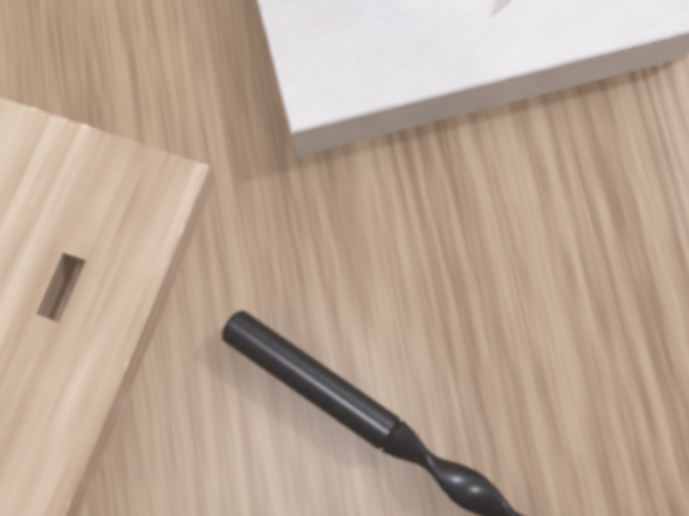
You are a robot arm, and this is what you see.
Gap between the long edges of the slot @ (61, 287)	0.005 m
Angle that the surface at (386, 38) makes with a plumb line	90 deg
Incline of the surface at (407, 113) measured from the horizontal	90 deg
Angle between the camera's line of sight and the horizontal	74 deg
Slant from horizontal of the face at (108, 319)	0 deg
